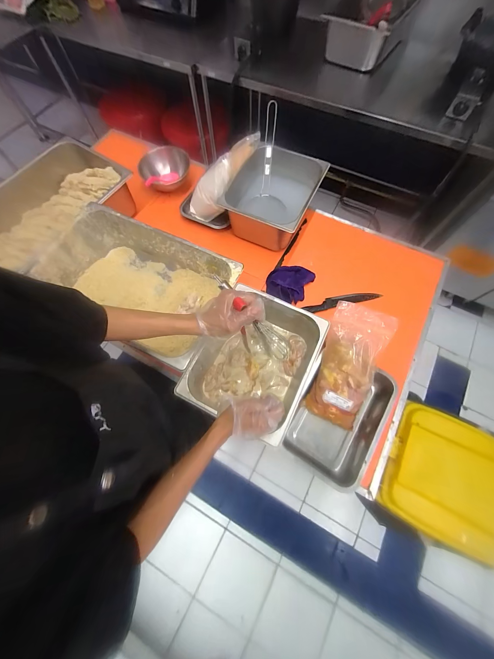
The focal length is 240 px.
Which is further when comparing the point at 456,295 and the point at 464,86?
the point at 456,295

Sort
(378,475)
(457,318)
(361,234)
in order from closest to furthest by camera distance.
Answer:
(378,475), (361,234), (457,318)

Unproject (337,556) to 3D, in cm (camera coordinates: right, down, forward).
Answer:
(44.5, 112.1, 117.0)

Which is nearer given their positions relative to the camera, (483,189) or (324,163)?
(324,163)

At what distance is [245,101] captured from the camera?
126.7 cm

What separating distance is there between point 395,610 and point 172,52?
287.6 centimetres

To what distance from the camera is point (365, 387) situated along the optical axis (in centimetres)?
58.0

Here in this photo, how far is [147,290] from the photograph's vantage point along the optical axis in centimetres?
79.9

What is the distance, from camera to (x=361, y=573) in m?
1.19

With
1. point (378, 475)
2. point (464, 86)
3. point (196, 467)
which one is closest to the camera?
point (196, 467)

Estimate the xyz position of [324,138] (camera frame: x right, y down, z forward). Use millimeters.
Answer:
(471, -1158, 1439)

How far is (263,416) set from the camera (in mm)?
447

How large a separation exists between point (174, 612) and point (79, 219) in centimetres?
170.1

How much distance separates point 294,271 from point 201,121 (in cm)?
141.5

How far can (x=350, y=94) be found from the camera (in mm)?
1246

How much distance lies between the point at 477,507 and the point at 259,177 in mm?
1268

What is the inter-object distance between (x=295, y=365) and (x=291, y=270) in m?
0.32

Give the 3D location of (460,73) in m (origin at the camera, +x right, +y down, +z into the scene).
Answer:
(0.967, -1.156, 1.071)

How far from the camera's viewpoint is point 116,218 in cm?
73.5

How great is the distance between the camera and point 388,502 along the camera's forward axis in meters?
0.79

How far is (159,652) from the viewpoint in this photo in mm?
997

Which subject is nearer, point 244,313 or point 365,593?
point 244,313

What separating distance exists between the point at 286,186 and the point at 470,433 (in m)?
1.09
